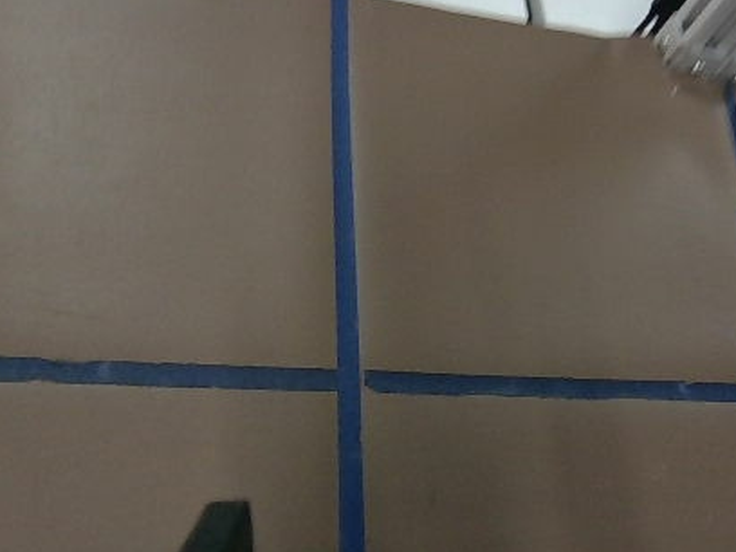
Is the camera more than 17 cm away from point (42, 181)?
Options: Yes | No
Yes

Looking at this photo, what's the depth of point (49, 527)?
Options: 32 cm | 17 cm
32 cm

Give the depth of point (107, 408) relative to the camera.
Options: 34 cm | 4 cm | 17 cm | 8 cm
34 cm

Quick sanity check: point (551, 183) more than 20 cm out from the camera?
Options: Yes | No
Yes

